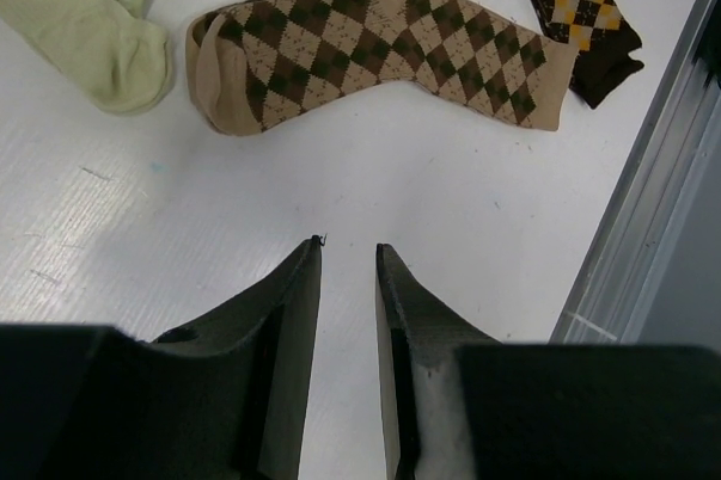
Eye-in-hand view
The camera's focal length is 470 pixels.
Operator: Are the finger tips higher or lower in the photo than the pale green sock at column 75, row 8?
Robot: The finger tips are lower in the photo.
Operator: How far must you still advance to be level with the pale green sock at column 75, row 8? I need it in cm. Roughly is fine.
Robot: The axial distance from the jaws to the pale green sock at column 75, row 8 is 15 centimetres.
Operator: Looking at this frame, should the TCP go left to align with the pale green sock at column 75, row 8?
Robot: yes
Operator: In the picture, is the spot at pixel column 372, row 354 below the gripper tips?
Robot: Yes.
